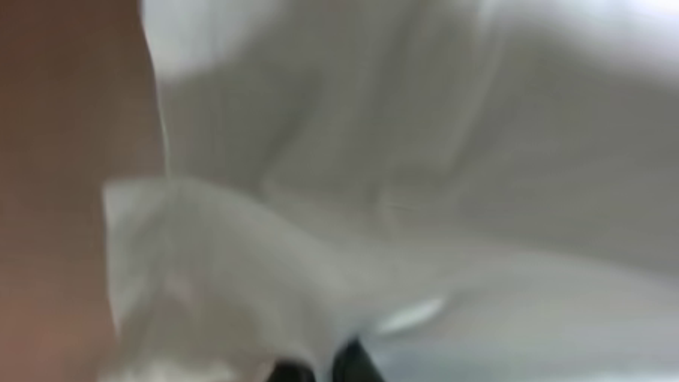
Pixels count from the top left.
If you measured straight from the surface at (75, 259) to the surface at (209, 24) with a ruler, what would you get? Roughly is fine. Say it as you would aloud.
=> Twelve centimetres.
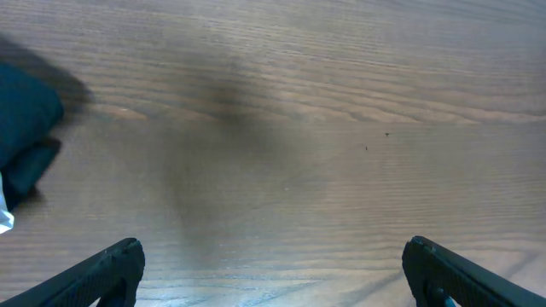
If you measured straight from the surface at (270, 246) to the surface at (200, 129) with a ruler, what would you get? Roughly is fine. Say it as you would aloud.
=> Fifteen centimetres.
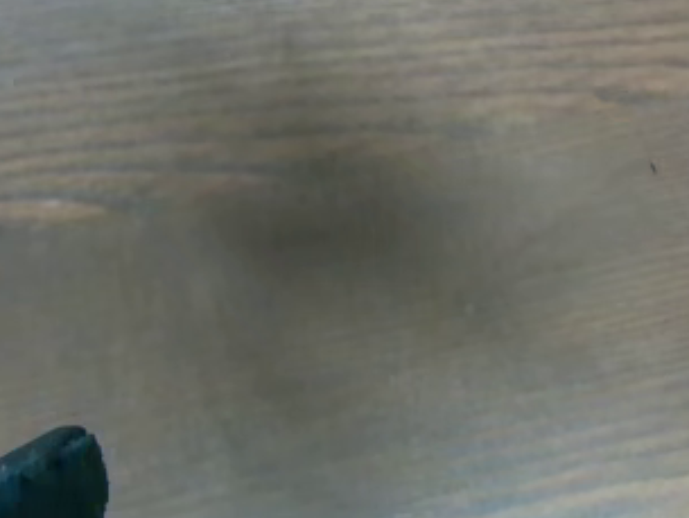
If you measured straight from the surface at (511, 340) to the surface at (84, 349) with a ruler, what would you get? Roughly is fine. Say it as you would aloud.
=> Eighteen centimetres.
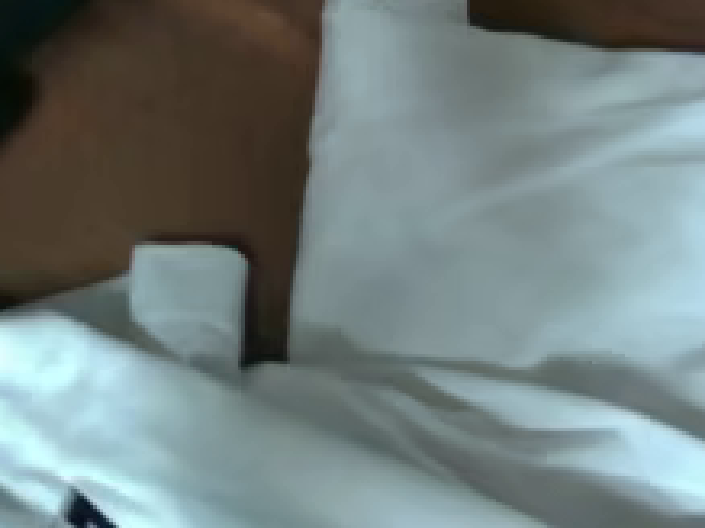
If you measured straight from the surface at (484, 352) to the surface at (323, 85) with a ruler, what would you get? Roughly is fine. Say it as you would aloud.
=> Eight centimetres.
